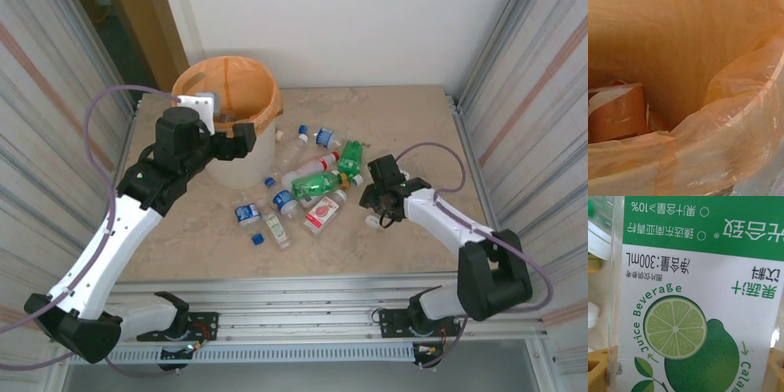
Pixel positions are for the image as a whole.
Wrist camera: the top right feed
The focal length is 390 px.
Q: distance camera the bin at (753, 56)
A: Roughly 20.9 centimeters
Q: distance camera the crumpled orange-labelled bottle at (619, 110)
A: Roughly 38.4 centimeters
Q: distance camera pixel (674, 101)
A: Roughly 44.7 centimeters
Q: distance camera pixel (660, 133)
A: Roughly 15.9 centimeters
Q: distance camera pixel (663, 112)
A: Roughly 46.7 centimeters
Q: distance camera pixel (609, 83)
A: Roughly 48.4 centimeters
